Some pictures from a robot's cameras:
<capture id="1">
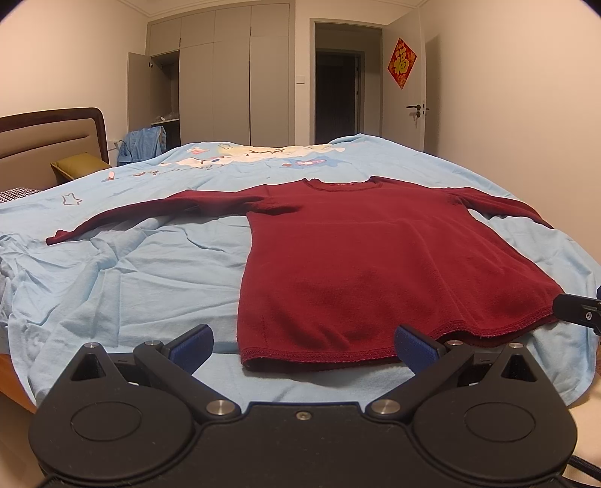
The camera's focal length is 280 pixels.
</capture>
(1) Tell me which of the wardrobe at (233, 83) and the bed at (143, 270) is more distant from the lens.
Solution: the wardrobe
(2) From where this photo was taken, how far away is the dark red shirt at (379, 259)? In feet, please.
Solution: 1.0 ft
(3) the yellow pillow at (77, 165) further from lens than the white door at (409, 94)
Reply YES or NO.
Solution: NO
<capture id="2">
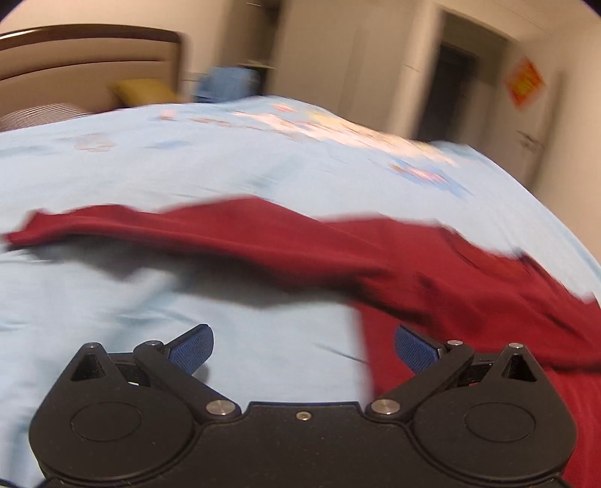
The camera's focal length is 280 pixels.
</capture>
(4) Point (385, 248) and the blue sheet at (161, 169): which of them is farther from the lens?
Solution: the blue sheet at (161, 169)
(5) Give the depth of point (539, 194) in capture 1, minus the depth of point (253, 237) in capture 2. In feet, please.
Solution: 3.5 ft
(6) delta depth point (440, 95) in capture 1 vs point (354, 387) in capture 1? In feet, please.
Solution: 6.8 ft
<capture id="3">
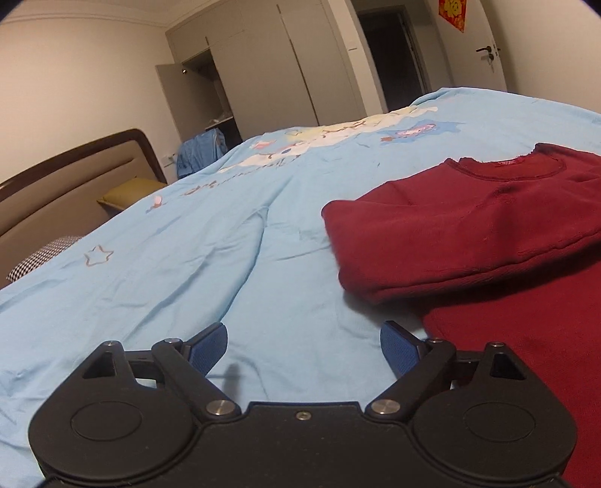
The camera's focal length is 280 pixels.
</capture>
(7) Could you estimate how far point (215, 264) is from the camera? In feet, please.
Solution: 1.0 ft
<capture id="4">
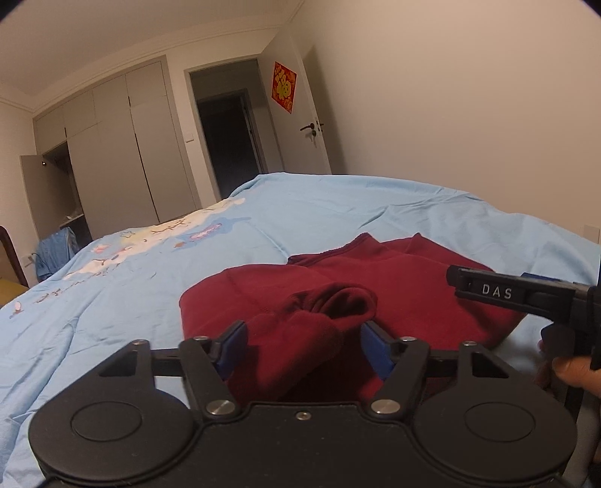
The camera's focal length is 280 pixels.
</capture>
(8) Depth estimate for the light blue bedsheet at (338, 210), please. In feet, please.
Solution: 2.1 ft
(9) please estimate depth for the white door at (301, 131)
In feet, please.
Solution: 8.0 ft
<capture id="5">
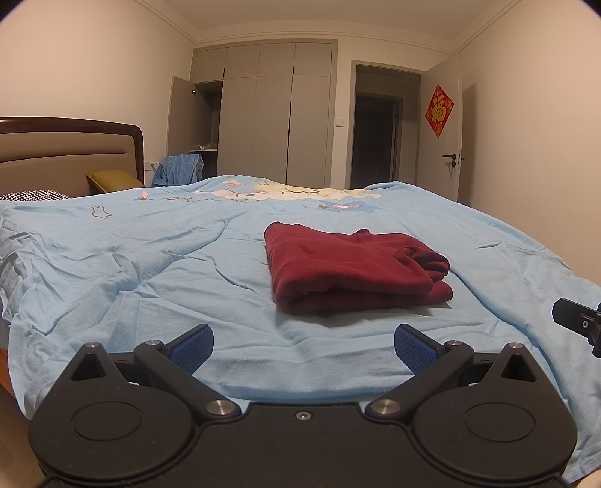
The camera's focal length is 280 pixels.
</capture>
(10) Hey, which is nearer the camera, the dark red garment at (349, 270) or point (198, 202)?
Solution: the dark red garment at (349, 270)
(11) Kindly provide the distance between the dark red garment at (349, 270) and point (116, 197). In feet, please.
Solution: 3.2 ft
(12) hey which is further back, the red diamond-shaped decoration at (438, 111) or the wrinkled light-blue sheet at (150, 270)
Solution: the red diamond-shaped decoration
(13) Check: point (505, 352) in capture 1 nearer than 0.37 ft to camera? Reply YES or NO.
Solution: YES
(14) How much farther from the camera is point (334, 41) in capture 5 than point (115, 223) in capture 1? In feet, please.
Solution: 7.0 ft
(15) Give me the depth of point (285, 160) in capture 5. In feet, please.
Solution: 9.7 ft
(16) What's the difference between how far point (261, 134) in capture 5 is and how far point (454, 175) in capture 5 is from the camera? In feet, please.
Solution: 2.3 ft
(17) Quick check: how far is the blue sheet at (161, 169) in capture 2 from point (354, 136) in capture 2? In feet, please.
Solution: 2.8 ft
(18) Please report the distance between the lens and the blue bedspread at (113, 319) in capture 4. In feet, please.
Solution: 1.3 ft
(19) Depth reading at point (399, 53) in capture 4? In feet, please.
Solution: 4.8 ft
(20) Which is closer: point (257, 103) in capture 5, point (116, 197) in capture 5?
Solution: point (116, 197) in capture 5
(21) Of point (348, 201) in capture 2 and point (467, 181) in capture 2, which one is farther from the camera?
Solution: point (467, 181) in capture 2
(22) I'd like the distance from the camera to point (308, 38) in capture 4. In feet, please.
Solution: 7.5 ft
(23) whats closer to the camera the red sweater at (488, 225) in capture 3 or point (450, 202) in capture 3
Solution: the red sweater at (488, 225) in capture 3
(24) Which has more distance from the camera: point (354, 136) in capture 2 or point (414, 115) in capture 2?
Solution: point (414, 115) in capture 2
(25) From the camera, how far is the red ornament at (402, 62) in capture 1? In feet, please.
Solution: 7.2 ft
